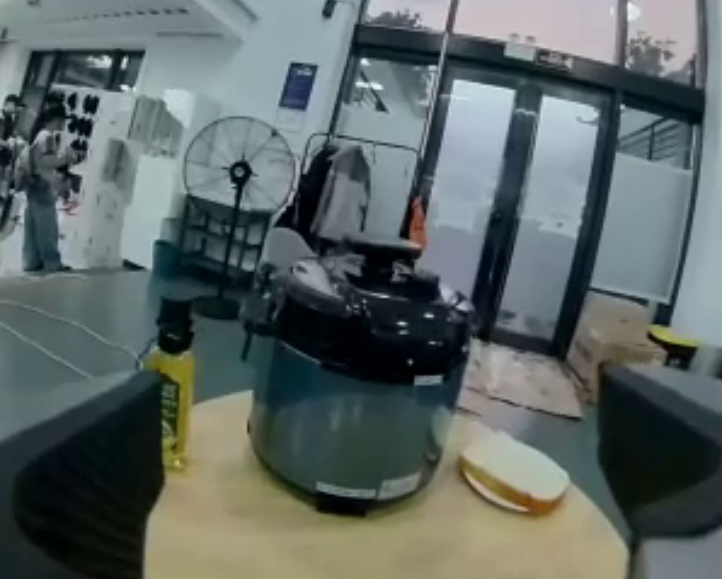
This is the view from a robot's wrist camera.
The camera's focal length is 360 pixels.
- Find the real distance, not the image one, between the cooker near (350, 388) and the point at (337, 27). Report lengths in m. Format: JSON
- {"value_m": 3.454}
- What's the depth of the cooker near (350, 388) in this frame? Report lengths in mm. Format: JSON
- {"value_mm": 345}
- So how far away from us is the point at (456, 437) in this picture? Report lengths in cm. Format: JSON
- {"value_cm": 57.2}
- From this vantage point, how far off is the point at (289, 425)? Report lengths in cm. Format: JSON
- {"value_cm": 38.5}
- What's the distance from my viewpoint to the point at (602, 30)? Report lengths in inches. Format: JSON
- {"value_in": 97.6}
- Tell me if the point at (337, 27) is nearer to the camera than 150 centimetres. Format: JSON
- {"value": false}
